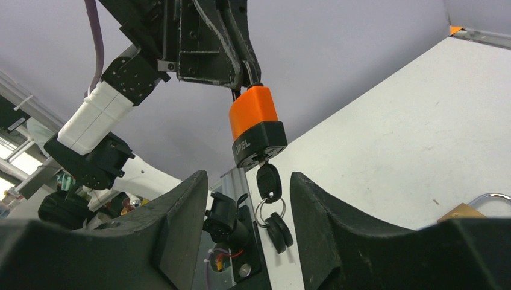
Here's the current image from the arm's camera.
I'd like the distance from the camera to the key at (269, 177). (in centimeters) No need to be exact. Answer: 16
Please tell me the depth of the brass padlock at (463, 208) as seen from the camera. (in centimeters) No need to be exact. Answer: 41
